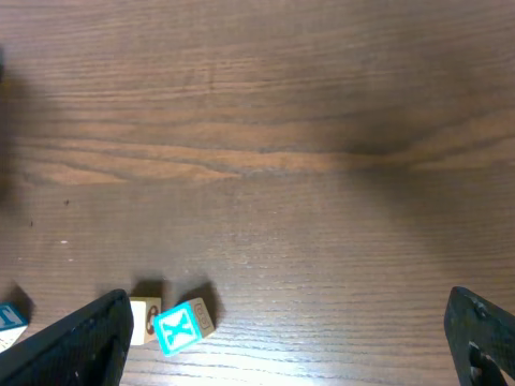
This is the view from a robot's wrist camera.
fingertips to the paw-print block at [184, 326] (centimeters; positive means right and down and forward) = [-7.0, 11.8, 11.2]
